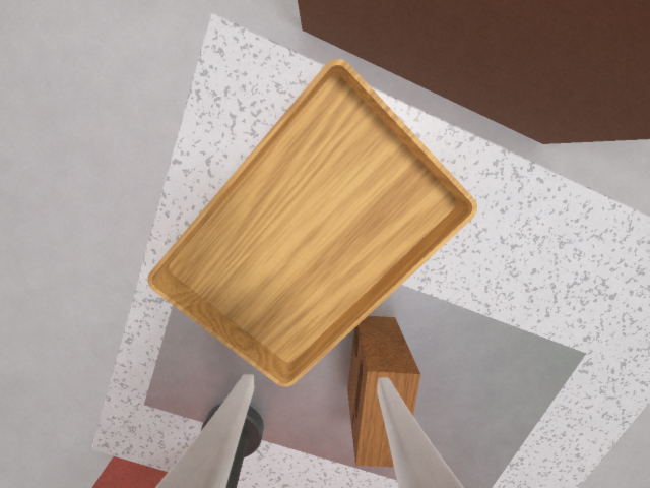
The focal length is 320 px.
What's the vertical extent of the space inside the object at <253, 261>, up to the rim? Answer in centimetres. Approx. 4.3 centimeters.
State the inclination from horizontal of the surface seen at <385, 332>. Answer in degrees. Approx. 90°.
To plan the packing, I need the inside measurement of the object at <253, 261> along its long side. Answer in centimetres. Approx. 31.5 centimeters.
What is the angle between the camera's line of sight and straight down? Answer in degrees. Approx. 16°.
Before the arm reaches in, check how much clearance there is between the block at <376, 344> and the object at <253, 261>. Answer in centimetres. Approx. 1.1 centimeters.
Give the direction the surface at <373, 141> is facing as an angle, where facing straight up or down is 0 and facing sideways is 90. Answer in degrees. Approx. 0°.
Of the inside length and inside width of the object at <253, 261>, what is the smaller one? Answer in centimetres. Approx. 21.2 centimeters.
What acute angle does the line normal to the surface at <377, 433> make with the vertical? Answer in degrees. Approx. 0°.
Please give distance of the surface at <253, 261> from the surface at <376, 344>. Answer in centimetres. Approx. 18.2 centimeters.
